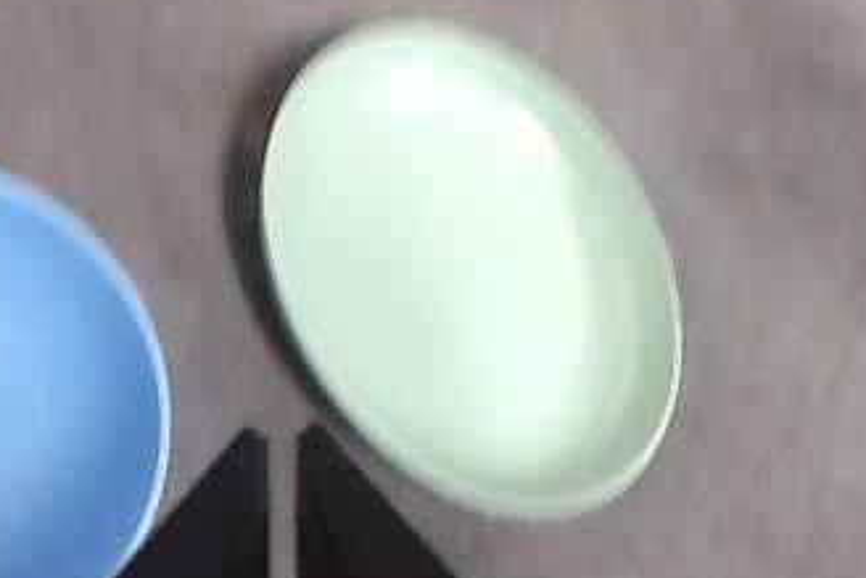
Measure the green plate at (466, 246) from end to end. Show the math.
Physical size ≈ 19.9 cm
Endpoints: (352, 31), (590, 508)
Size in the image = sqrt((590 - 352)^2 + (508 - 31)^2) = 533 px
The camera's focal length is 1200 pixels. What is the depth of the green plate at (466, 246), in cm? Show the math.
Depth = focal length * physical size / size in the image = 1200 * 19.9 / 533 = 44.8 cm
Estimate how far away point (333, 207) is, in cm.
45.5
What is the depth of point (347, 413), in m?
0.411
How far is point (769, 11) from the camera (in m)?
0.696
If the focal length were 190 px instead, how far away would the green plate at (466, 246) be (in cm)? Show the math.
Depth = focal length * physical size / size in the image = 190 * 19.9 / 533 = 7.1 cm
